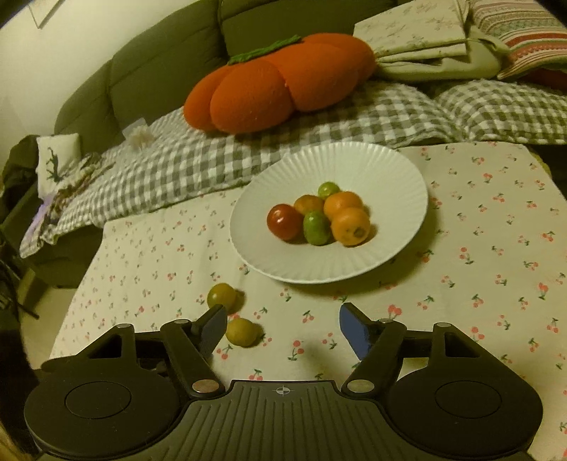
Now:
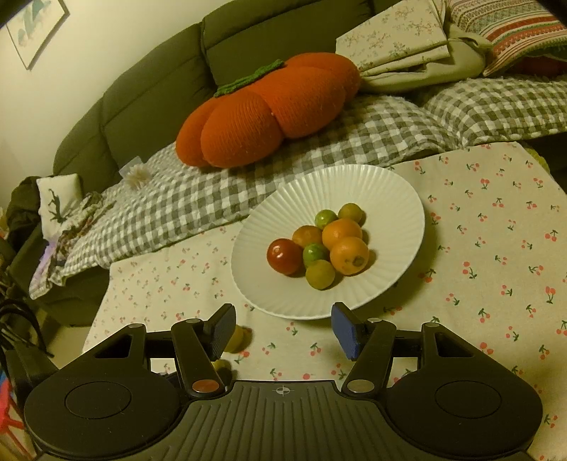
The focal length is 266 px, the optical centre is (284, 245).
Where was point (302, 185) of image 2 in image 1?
[308, 157]
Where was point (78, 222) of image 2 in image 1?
[74, 181]
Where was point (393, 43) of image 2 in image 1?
[412, 34]
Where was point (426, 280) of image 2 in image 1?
[423, 260]
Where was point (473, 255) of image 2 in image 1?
[470, 242]
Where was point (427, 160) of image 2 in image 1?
[434, 148]
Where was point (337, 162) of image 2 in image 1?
[344, 138]
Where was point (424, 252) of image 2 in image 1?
[423, 232]
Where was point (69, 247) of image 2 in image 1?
[64, 205]
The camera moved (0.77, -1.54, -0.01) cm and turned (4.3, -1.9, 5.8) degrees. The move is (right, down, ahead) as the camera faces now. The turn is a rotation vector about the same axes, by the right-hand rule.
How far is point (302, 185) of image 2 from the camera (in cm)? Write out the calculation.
Same point in image 1: (308, 157)
Lens distortion: small
Corrected for the turn = (308, 157) rotated by (-4.3, 1.9, -5.8) degrees = (308, 176)
Parallax in y = 176 - 185 = -9 px, too small to triangulate
Depth ≈ 34.4 cm
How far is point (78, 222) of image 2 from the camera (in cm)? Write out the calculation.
Same point in image 1: (74, 181)
Lens distortion: too large to triangulate
Depth ≈ 78.9 cm
